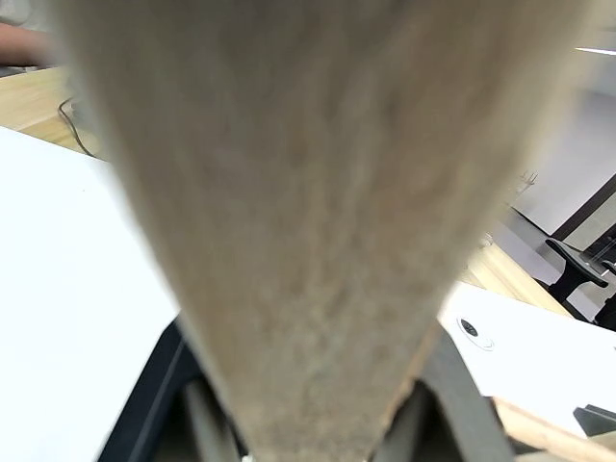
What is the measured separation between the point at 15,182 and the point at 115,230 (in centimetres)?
10.4

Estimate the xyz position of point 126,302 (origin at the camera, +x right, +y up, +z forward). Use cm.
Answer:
(-14.4, -5.2, 23.5)

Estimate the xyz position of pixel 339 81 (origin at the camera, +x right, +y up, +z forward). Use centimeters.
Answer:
(0.4, 1.8, 3.4)

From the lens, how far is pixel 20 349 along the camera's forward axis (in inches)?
7.07

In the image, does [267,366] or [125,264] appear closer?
[267,366]

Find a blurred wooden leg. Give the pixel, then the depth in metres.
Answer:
(308,221), 0.040 metres

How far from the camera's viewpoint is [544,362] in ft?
1.49

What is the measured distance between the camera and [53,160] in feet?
1.07

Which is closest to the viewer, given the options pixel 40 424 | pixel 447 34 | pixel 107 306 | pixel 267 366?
pixel 447 34

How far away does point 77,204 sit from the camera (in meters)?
0.29

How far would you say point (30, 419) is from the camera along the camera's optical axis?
156 mm

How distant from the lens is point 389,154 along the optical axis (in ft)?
0.12

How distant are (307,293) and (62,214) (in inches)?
12.84

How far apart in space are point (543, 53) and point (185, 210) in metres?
0.05

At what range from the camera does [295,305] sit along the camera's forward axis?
0.05 meters

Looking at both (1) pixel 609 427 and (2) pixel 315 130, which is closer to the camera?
(2) pixel 315 130

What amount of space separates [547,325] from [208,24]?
74.6cm

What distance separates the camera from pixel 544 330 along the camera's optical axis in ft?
1.80
